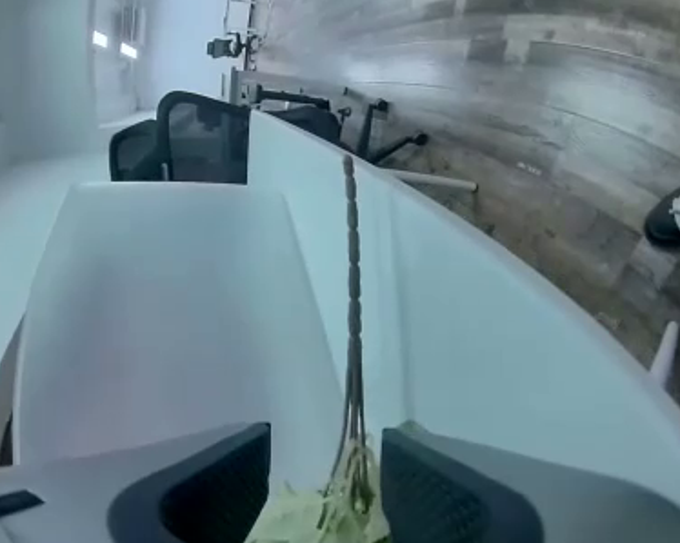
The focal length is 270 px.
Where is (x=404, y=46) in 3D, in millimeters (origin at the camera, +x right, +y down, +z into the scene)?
(305, -1063, 1079)

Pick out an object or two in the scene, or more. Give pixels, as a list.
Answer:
- thin stem (353, 302)

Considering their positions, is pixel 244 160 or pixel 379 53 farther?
pixel 379 53

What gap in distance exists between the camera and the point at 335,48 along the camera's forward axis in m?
1.600

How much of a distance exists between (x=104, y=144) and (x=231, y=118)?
210.2 centimetres

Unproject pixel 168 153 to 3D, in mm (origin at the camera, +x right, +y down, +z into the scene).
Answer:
(-532, -376, 738)

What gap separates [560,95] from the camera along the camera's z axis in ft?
1.864

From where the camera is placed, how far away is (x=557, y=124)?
59.7 cm

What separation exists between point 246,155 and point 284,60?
2385 mm

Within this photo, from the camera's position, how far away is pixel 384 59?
3.973 feet

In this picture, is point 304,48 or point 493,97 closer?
point 493,97

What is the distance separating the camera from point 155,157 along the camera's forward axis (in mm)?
720

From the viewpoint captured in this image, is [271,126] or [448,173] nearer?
[271,126]

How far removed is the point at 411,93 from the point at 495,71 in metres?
0.425

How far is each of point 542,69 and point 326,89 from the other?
1.477 meters

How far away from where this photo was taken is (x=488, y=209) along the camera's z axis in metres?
0.827

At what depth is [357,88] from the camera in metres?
1.421

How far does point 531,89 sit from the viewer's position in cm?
64.0
